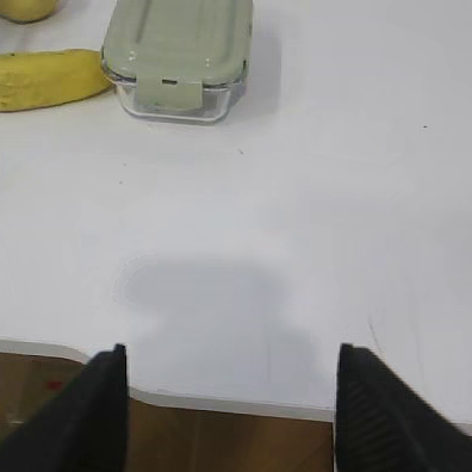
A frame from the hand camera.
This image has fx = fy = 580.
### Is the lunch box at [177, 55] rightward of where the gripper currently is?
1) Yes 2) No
2

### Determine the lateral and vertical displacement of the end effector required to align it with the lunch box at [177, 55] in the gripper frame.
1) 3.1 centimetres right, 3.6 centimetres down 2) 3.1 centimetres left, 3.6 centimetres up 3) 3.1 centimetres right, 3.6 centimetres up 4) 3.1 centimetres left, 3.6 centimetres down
2

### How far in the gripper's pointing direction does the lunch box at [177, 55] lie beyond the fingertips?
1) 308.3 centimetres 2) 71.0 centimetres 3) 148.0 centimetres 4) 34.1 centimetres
4

